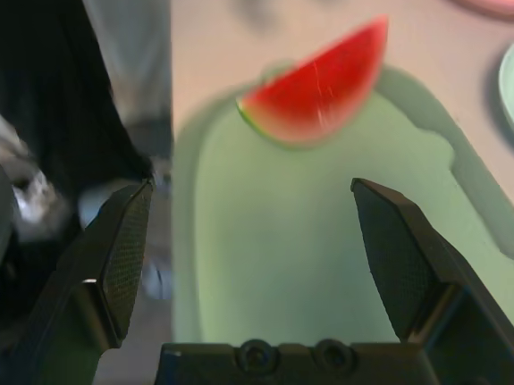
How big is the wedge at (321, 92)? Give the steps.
Real size ≈ 10.8 cm
Edge pixels: (260, 129), (383, 57)
Apparent size = √((383 - 260)² + (129 - 57)²) = 143 px
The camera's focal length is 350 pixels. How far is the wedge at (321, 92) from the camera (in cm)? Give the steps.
Distance = focal length · real size / apparent size = 350 · 10.8 / 143 = 26.4 cm
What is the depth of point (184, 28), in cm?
41.2
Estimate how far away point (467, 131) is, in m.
0.249
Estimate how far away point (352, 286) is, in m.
0.211
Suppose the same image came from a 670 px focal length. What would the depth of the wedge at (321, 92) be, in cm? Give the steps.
Distance = focal length · real size / apparent size = 670 · 10.8 / 143 = 50.6 cm
